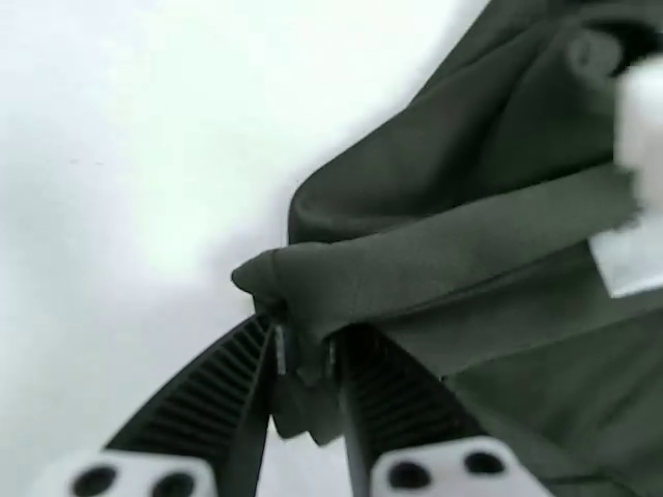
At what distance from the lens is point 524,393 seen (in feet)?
0.490

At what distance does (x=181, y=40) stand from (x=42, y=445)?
161mm

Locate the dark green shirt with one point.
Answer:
(457, 238)

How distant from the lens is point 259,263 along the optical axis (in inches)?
5.31

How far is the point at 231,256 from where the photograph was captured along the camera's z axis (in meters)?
0.156

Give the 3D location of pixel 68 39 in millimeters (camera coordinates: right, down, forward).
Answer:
(-81, -64, 144)

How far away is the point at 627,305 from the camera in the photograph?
137mm

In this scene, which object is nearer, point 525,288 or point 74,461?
point 74,461

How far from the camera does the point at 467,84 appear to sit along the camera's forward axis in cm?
12.3

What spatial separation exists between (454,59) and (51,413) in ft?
0.616

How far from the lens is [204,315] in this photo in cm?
16.2

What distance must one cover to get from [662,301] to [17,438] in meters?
0.233

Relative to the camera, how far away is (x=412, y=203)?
13.5cm

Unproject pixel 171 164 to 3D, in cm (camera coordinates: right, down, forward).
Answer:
(-5.1, -2.7, 15.1)

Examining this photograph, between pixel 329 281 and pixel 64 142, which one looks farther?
pixel 64 142

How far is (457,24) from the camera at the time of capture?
0.432 feet

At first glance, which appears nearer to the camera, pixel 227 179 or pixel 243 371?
pixel 243 371

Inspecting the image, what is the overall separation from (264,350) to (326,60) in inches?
3.35
